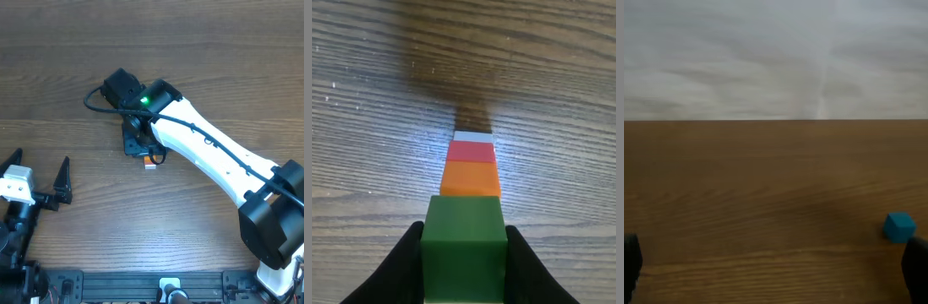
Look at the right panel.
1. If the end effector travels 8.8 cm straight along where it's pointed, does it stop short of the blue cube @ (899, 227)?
yes
